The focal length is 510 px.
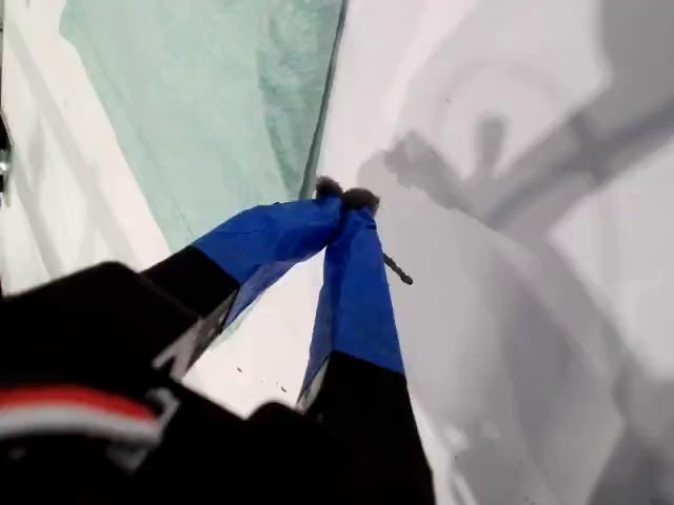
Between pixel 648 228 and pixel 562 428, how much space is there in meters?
0.068

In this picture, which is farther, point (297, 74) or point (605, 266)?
point (297, 74)

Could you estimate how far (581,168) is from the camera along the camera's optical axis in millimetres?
147

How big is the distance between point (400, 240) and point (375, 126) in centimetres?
4.4

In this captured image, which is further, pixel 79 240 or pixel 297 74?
pixel 79 240

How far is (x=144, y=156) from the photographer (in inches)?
12.74

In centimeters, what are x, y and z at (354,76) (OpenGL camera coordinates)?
(0.8, 6.8, -19.9)

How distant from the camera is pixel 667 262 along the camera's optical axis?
0.136 m

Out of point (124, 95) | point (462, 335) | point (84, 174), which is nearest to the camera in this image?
point (462, 335)

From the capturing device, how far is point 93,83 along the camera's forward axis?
0.357 metres

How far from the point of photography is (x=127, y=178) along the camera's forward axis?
0.349m

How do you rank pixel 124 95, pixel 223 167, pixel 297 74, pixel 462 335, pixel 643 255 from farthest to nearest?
pixel 124 95, pixel 223 167, pixel 297 74, pixel 462 335, pixel 643 255

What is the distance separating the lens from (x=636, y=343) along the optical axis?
5.68 inches

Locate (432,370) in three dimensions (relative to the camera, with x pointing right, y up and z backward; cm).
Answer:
(3.7, -4.5, -19.6)

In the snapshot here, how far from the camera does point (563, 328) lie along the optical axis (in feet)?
0.518

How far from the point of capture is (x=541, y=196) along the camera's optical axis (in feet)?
0.511

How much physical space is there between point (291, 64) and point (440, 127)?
0.252 ft

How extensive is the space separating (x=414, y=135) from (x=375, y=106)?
21mm

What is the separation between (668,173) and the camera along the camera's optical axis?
13.3 centimetres

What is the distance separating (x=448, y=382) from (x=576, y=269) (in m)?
0.065

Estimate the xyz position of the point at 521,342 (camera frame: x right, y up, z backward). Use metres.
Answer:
(0.061, -0.029, -0.168)

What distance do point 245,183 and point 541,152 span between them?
145 millimetres

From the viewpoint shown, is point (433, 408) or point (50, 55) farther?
point (50, 55)
